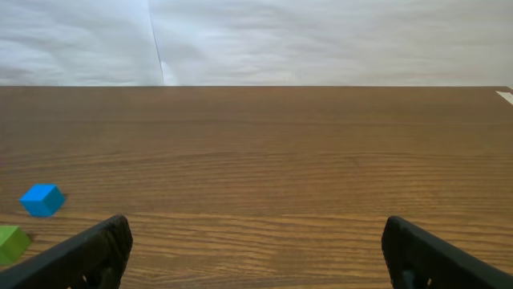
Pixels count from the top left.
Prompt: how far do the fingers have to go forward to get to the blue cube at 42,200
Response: ~15.2 centimetres.

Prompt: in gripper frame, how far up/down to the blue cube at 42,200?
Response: Down by 11.8 centimetres.

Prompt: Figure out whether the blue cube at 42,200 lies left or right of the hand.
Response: Left.

